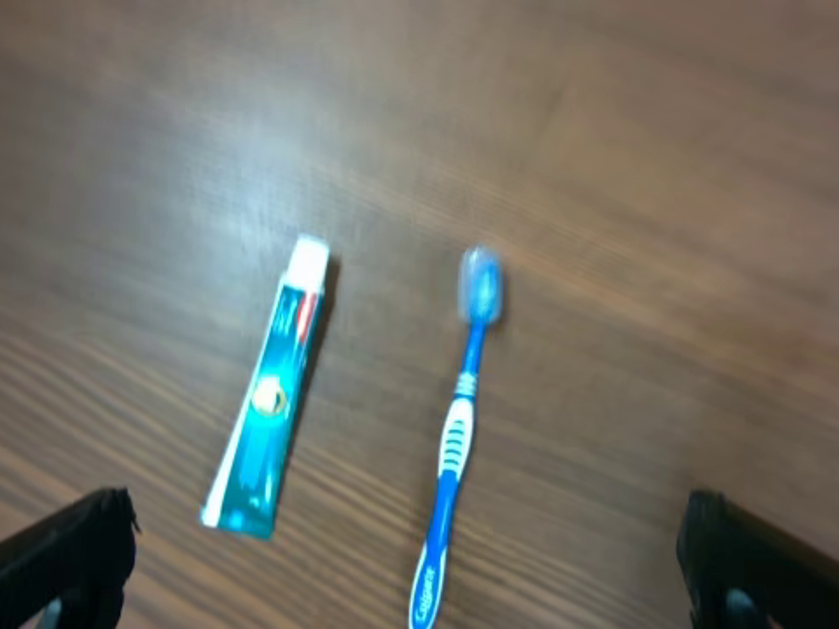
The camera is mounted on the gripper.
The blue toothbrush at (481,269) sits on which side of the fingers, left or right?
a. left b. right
b
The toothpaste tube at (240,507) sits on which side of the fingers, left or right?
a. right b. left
b
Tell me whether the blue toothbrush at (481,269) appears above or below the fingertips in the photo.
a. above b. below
a
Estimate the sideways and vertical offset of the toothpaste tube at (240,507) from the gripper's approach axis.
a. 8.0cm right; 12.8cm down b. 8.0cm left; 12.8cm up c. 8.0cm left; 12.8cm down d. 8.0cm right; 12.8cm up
c
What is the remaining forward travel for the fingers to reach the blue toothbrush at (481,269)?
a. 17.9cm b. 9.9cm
a
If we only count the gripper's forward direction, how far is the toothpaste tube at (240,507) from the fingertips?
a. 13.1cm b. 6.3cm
a
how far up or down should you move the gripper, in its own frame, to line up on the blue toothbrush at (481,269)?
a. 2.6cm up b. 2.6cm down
b
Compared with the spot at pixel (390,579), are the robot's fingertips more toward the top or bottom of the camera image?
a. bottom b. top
b
